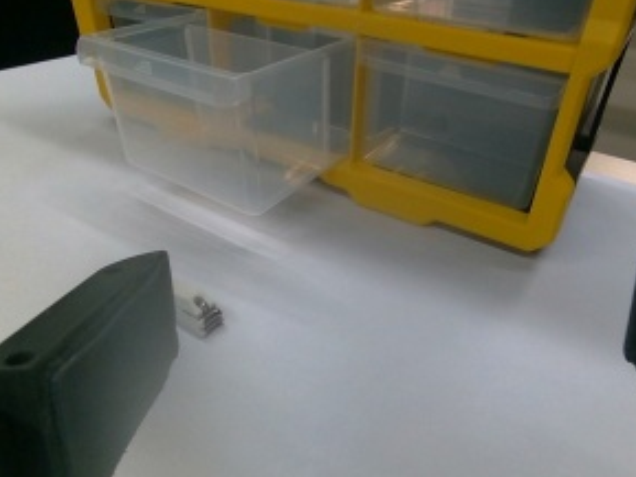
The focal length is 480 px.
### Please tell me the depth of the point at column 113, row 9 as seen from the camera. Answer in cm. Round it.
38 centimetres

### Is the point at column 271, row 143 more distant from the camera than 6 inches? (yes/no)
Yes

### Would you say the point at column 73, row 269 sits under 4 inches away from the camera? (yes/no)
No

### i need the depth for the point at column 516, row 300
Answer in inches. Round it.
10 inches

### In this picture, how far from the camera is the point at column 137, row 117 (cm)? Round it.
29 centimetres

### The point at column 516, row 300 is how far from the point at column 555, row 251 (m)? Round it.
0.06 metres

